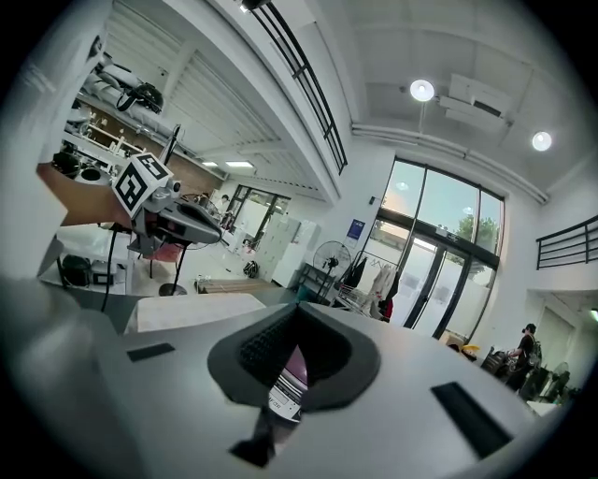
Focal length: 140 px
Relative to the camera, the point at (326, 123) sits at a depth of 2.4 m.
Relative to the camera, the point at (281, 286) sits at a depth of 3.3 m.
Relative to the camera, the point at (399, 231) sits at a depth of 2.9 m.
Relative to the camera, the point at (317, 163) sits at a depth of 2.3 m.
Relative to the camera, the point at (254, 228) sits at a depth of 5.0 m.
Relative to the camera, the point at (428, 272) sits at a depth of 2.5 m.
